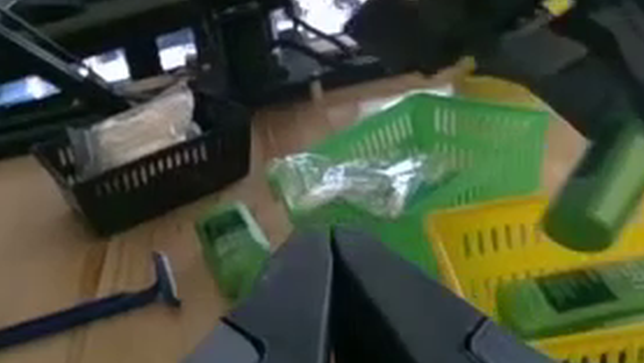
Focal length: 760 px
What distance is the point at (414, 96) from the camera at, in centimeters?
54.9cm.
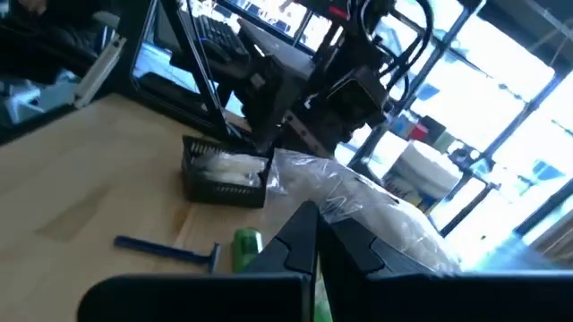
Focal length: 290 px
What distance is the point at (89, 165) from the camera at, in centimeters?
38.7cm.
